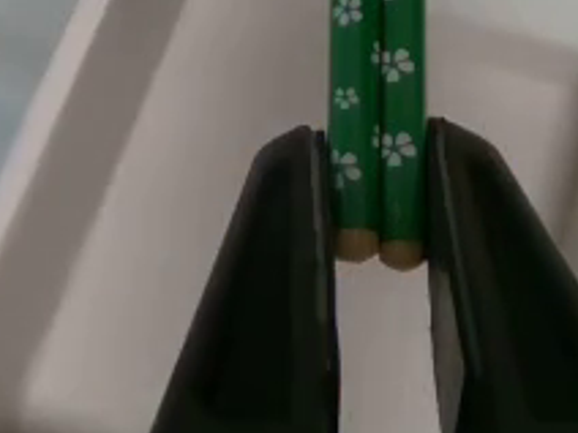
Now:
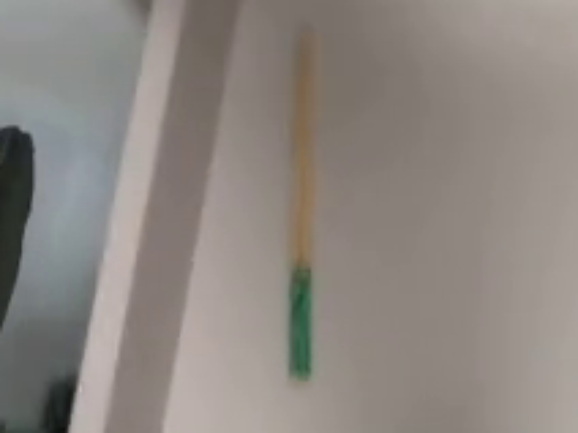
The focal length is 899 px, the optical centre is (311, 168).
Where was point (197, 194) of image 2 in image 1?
[116, 154]
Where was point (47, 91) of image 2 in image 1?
[9, 66]
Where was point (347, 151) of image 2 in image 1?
[260, 143]
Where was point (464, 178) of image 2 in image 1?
hidden
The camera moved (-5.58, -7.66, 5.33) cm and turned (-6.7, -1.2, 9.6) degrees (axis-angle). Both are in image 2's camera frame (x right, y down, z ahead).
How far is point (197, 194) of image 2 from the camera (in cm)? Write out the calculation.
In image 1: (116, 154)
Lens distortion: small
With the camera's turn undone = (116, 154) rotated by (6.7, 1.2, -9.6) degrees = (126, 80)
Shift in y = 80 - 194 = -114 px
Pixels from centre = 80 - 168 = -88 px
Depth = (focal length * move down - pixels from centre * move ahead) / shift = (899 * (-7.66) - (-88) * 5.33) / (-114) = (-6886.34 - (-469.04)) / (-114) = -6417.3 / (-114) = 56.3 cm
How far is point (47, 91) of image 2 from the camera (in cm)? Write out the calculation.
In image 1: (9, 66)
Lens distortion: small
With the camera's turn undone = (9, 66) rotated by (6.7, 1.2, -9.6) degrees = (3, 11)
Shift in y = 11 - 91 = -80 px
Pixels from centre = 11 - 168 = -157 px
Depth = (focal length * move down - pixels from centre * move ahead) / shift = (899 * (-7.66) - (-157) * 5.33) / (-80) = (-6886.34 - (-836.81)) / (-80) = -6049.53 / (-80) = 75.6 cm
